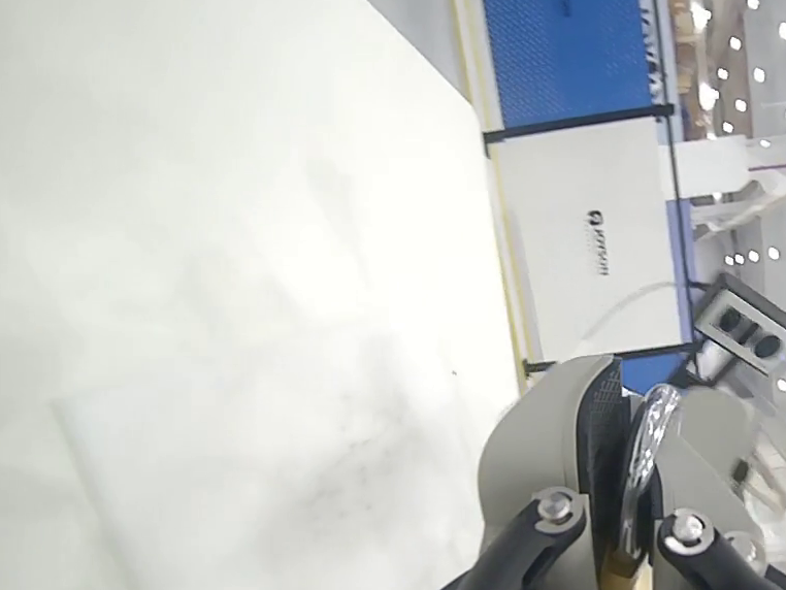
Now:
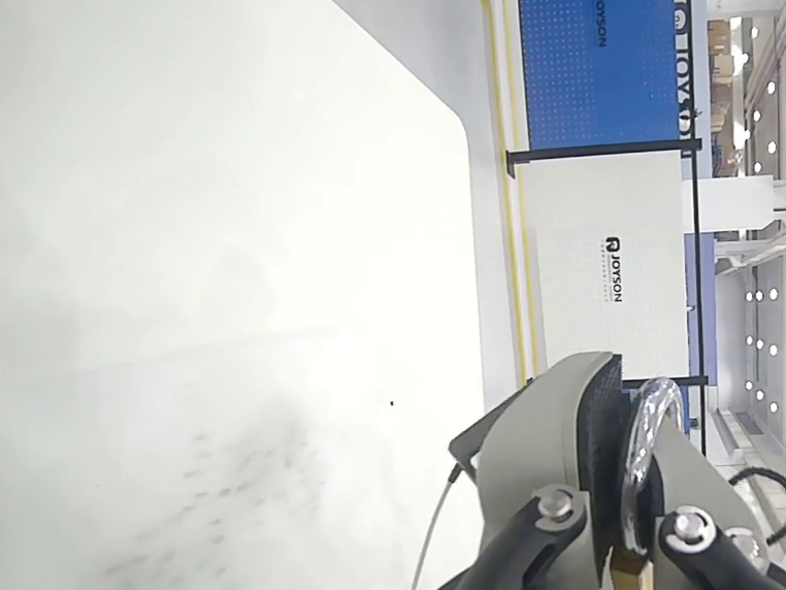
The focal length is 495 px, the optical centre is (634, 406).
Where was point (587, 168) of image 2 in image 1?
[562, 142]
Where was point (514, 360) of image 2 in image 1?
[510, 342]
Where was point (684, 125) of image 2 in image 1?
[654, 89]
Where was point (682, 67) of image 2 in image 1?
[646, 29]
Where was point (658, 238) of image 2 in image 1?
[639, 208]
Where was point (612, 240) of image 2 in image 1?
[594, 214]
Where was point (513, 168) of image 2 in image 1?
[488, 148]
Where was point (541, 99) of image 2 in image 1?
[509, 75]
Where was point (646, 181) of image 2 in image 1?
[622, 150]
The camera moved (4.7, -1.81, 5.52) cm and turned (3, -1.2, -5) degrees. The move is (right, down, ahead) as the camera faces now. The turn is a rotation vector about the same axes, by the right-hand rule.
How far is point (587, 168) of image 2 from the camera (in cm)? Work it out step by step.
Match in image 1: (562, 142)
Lens distortion: small
Corrected for the turn = (562, 142) rotated by (-3, 1.2, 5) degrees = (596, 170)
Disparity in x = 596 - 587 = 9 px, too small to triangulate
Depth: about 290.2 cm
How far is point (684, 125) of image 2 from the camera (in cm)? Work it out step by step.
Match in image 1: (654, 89)
Lens distortion: small
Corrected for the turn = (654, 89) rotated by (-3, 1.2, 5) degrees = (689, 127)
Disparity in x = 689 - 684 = 5 px, too small to triangulate
Depth: about 284.7 cm
